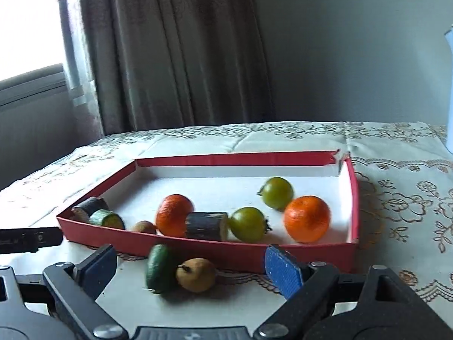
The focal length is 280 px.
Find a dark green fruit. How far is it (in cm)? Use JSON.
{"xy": [161, 268], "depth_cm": 21.0}
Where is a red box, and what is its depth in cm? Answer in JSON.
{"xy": [217, 252], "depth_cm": 21.7}
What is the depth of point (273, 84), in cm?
127.0
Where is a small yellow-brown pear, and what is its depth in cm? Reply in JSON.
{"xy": [196, 274], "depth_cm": 20.2}
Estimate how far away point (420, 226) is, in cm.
20.7
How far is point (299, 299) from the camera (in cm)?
6.9
